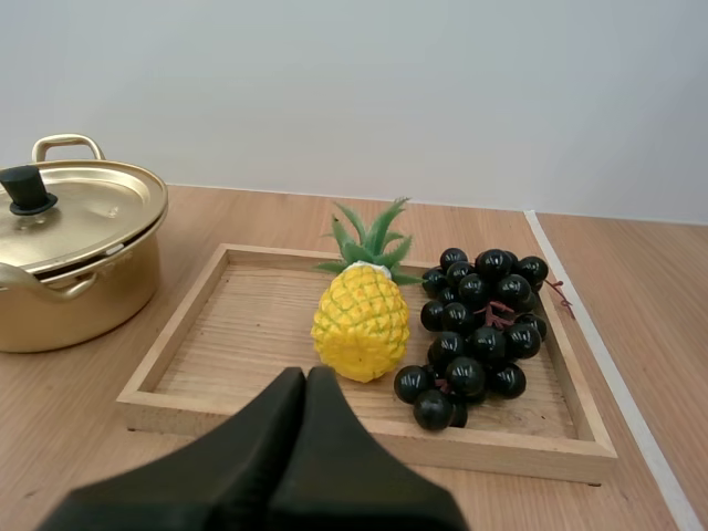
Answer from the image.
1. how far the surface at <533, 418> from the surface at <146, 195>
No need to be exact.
About 31 cm, straight-line.
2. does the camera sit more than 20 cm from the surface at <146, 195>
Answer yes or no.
yes
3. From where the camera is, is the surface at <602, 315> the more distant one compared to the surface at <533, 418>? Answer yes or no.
yes
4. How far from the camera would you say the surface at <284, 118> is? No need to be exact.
Around 44 cm.
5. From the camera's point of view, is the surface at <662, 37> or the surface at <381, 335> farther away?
The surface at <662, 37> is more distant.
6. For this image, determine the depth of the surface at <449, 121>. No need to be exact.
I'd say 42 cm.
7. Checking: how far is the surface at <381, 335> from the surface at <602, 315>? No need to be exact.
approx 21 cm
